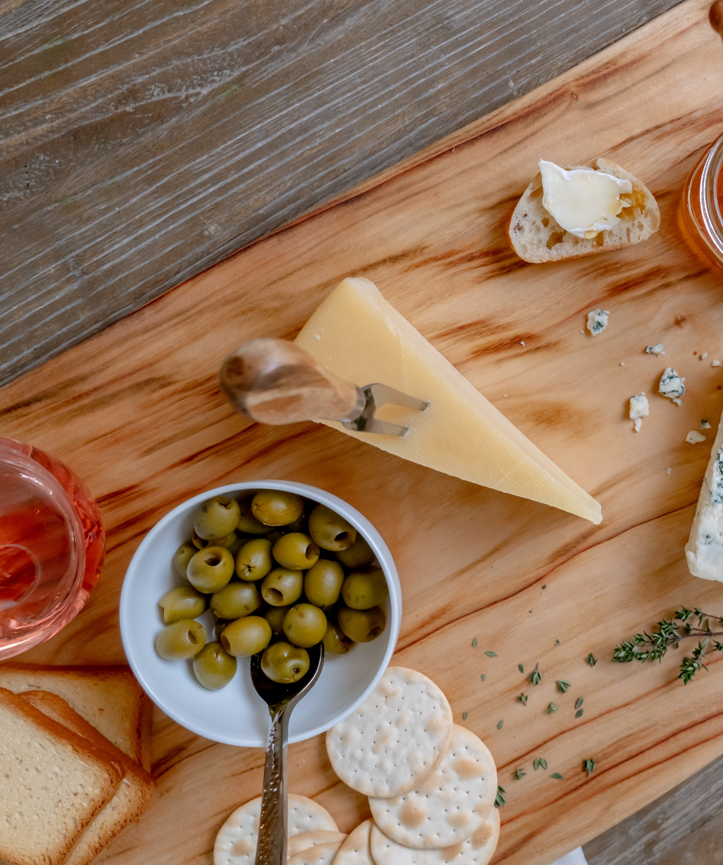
[request] Compute the depth of the white bowl in camera coordinates. Roughly is fine.
[reply] The white bowl has a depth from the camera of 17 in.
[request] More than 30 in between the camera and the slice of baguette located at (565, 245)? Write 1 for yes and 0 for no.
[reply] 0
[request] Quick one: depth of the wedge of hard cheese located at (450, 395)? Roughly is fine.
[reply] The camera sees the wedge of hard cheese located at (450, 395) at a depth of 16 in.
[request] Judge whether the spot at (110, 723) lies more than 8 in away from the camera. Write 1 for yes and 0 for no.
[reply] 1
